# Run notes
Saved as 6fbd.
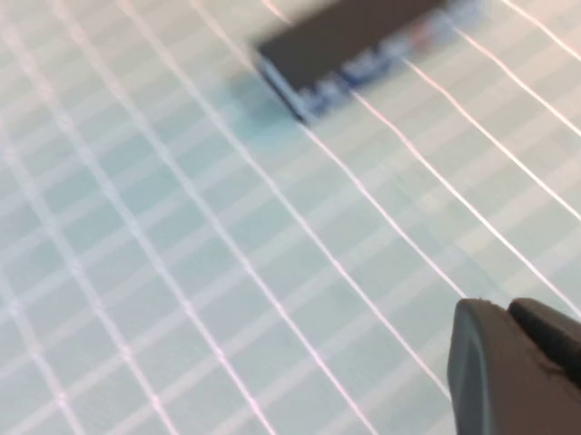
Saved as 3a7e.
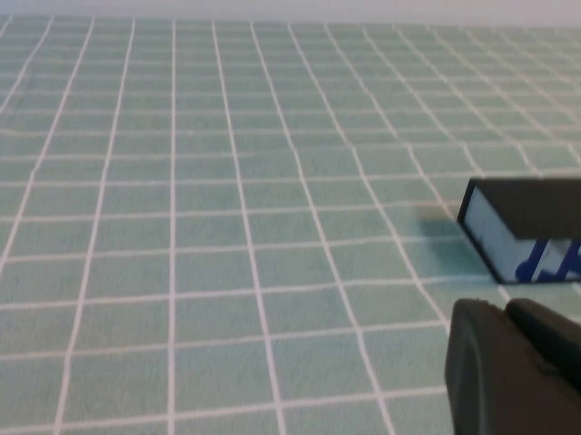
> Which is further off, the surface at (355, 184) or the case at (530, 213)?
The surface at (355, 184).
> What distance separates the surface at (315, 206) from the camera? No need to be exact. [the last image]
Roughly 391 millimeters.
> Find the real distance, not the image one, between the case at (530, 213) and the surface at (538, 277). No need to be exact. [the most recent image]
It's about 38 millimeters.
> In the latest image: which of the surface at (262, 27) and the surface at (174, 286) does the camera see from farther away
I'd go with the surface at (262, 27).
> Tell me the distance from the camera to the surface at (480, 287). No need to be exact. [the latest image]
329 millimeters from the camera.
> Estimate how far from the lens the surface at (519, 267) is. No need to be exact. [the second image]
Somewhere near 323 millimeters.
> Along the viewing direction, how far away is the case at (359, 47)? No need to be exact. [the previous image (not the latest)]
388 millimeters.
